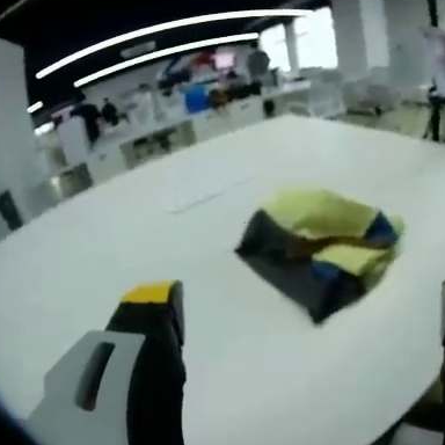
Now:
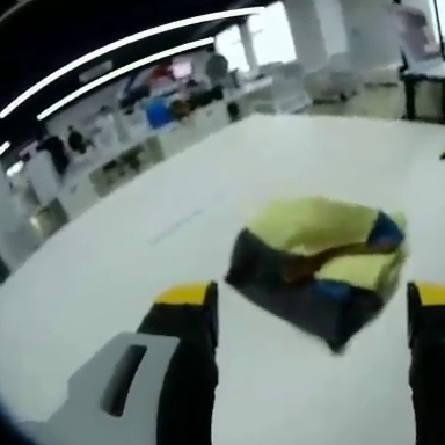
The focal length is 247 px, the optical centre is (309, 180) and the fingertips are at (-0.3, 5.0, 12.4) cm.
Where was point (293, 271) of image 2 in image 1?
[295, 250]
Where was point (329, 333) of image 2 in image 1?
[314, 308]
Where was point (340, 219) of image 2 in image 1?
[343, 213]
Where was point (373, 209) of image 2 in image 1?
[374, 209]
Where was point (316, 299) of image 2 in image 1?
[310, 277]
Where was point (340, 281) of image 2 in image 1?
[332, 264]
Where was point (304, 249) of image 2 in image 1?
[308, 233]
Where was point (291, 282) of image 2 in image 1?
[291, 259]
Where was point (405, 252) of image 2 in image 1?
[396, 251]
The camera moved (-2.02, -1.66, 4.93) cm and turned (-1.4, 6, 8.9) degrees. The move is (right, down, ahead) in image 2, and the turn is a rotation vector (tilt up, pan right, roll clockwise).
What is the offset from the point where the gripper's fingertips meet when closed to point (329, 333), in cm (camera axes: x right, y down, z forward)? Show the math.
Match in image 1: (314, 308)
Lens distortion: too large to triangulate
Depth ~ 21.6 cm
Right of the camera ~ 2.0 cm
Down from the camera ~ 15.6 cm
Offset = (right, down, depth) - fingertips = (2.0, 15.6, 21.6) - (-0.3, 5.0, 12.4) = (2.3, 10.6, 9.2) cm
If I closed now, would that point be between the fingertips? no
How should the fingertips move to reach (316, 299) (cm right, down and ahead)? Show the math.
Match in image 1: (310, 277)
Lens distortion: too large to triangulate
Depth ~ 25.9 cm
Right of the camera ~ 0.8 cm
Down from the camera ~ 13.7 cm
Offset = (right, down, depth) - fingertips = (0.8, 13.7, 25.9) - (-0.3, 5.0, 12.4) = (1.1, 8.7, 13.5) cm
If I closed now, would that point be between the fingertips? no
